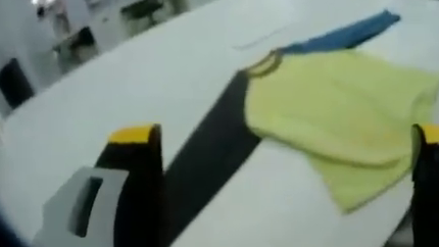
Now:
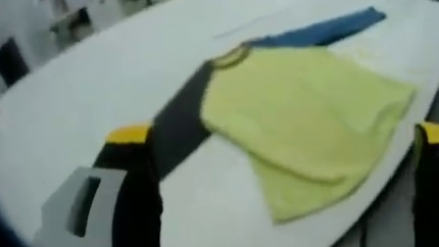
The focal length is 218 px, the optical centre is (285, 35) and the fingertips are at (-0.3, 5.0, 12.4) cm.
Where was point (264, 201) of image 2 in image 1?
[328, 193]
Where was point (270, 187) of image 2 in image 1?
[330, 179]
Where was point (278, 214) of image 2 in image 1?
[345, 203]
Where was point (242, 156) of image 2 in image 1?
[298, 156]
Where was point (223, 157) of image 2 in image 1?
[279, 159]
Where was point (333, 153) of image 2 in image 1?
[381, 140]
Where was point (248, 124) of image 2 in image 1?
[296, 125]
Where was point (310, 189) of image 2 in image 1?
[369, 174]
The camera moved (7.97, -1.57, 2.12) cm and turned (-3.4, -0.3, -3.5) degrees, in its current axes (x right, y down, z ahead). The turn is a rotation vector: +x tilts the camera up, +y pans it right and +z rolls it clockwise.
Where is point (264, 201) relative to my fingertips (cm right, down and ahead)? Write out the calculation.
Same point in image 1: (328, 193)
Lens distortion: too large to triangulate
Depth by eye ≈ 23.6 cm
Right of the camera ≈ -2.8 cm
Down from the camera ≈ 23.0 cm
Offset = (right, down, depth) − fingertips = (-2.8, 23.0, 23.6) − (-0.3, 5.0, 12.4) = (-2.5, 18.0, 11.2) cm
Is that point where the fingertips would close? no
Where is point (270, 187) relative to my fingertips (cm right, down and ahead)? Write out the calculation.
Same point in image 1: (330, 179)
Lens distortion: too large to triangulate
Depth by eye ≈ 25.5 cm
Right of the camera ≈ -2.2 cm
Down from the camera ≈ 21.6 cm
Offset = (right, down, depth) − fingertips = (-2.2, 21.6, 25.5) − (-0.3, 5.0, 12.4) = (-1.9, 16.6, 13.1) cm
Is that point where the fingertips would close? no
